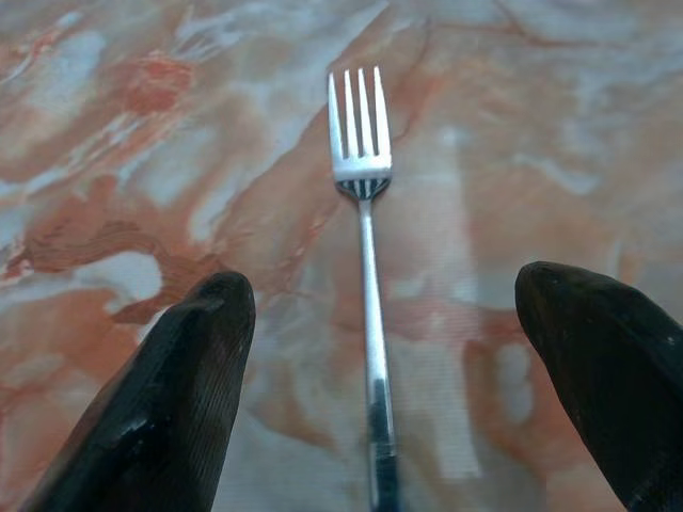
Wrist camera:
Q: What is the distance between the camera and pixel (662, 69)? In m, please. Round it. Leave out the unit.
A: 0.18
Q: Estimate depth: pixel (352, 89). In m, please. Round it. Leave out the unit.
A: 0.19
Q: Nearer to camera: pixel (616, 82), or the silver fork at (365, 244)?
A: silver fork at (365, 244)
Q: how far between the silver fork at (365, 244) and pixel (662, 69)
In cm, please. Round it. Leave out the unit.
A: 15
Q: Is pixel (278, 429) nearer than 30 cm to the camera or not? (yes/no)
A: Yes
